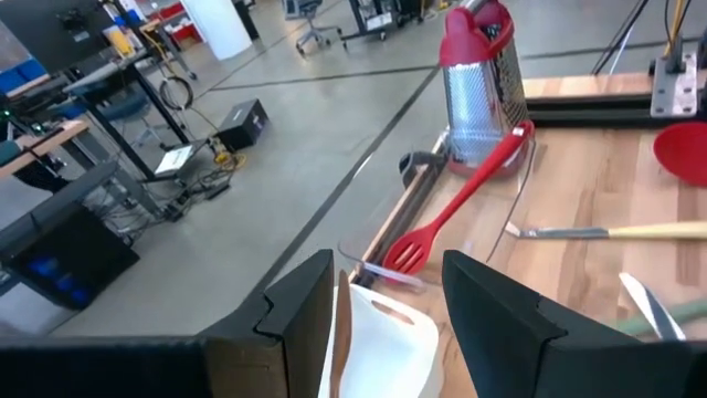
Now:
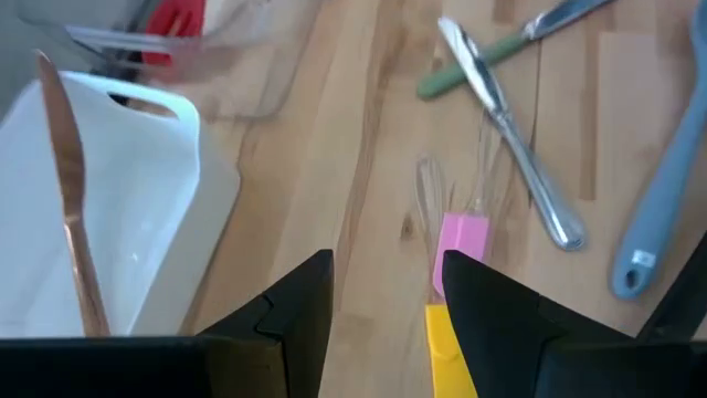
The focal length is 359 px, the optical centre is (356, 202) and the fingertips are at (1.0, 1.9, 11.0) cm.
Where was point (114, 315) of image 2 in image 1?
out of view
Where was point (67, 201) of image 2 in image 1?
[334, 366]
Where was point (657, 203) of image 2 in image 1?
out of view
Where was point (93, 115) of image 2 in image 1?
[359, 311]
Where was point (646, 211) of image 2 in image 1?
out of view
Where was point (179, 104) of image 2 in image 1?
[417, 316]
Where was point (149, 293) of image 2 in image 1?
out of view
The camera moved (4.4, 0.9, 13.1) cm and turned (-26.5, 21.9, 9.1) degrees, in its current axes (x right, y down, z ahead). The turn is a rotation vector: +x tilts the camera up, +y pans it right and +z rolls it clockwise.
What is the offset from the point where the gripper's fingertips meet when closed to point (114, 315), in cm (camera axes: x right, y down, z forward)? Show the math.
In image 1: out of view, so can't triangulate
Depth ~ 25.8 cm
Right of the camera ~ -17.7 cm
Down from the camera ~ 8.3 cm
Offset = (right, down, depth) - fingertips = (-17.7, 8.3, 25.8) - (1.0, 1.9, 11.0) = (-18.7, 6.4, 14.8) cm
Would the fingertips close on that exact spot? no
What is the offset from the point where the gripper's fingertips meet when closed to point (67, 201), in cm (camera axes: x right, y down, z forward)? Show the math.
In image 1: (334, 366)
Lens distortion: small
Corrected for the turn = (334, 366) rotated by (26.5, -21.9, -9.1) degrees = (207, 207)
Parallax in x = 207 - 67 = 140 px
Pixels from centre = 207 - 356 = -149 px
Depth = (focal length * move right - pixels from centre * move ahead) / parallax = (359 * 4.4 - (-149) * 13.1) / 140 = (1579.6 - (-1951.9)) / 140 = 3531.5 / 140 = 25.2 cm
Right of the camera ~ -20.6 cm
Down from the camera ~ 0.0 cm
Offset = (right, down, depth) - fingertips = (-20.6, 0.0, 25.2) - (1.0, 1.9, 11.0) = (-21.6, -1.9, 14.2) cm
Would the fingertips close on that exact spot? no
